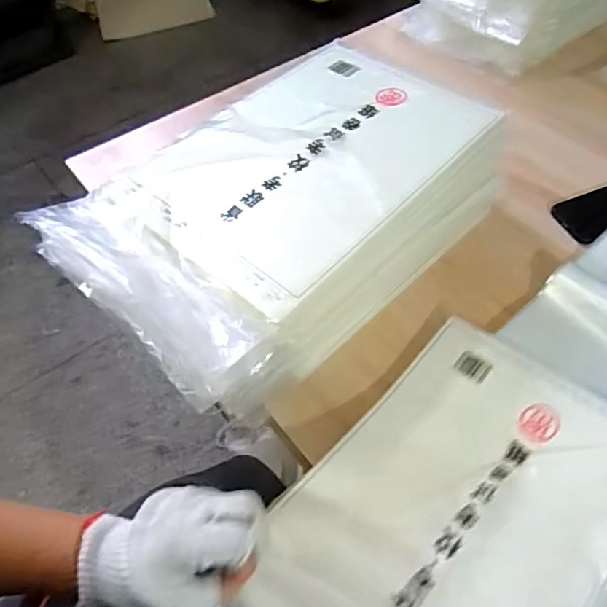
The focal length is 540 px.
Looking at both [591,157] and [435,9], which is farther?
[435,9]

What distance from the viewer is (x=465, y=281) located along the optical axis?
678 mm

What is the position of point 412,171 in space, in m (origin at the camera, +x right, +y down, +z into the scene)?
(0.113, -0.137, 0.551)

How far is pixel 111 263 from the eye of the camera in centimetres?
47.8

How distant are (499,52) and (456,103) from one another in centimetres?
41.2

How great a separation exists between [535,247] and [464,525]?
39.3 centimetres

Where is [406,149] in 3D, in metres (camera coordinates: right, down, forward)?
(0.112, -0.168, 0.576)

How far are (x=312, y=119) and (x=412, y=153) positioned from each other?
0.131 meters

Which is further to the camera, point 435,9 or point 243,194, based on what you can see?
point 435,9

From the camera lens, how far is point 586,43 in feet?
3.165

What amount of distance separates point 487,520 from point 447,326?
0.705ft

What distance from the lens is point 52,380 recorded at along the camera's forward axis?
1.660 meters

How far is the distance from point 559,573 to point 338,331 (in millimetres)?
318

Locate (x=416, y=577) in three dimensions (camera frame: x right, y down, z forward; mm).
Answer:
(94, 227, 442)

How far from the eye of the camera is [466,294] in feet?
2.190

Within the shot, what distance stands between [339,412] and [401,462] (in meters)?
0.092

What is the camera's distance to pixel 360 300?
1.986ft

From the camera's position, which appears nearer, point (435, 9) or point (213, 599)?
point (213, 599)

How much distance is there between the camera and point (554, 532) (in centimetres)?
47.9

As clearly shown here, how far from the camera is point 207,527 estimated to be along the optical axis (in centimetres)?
35.5

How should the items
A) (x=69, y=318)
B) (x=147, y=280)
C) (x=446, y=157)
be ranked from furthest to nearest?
(x=69, y=318) > (x=446, y=157) > (x=147, y=280)

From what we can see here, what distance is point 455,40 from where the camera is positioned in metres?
0.971

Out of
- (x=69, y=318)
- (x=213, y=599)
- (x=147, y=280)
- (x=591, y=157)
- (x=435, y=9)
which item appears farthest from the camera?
(x=69, y=318)
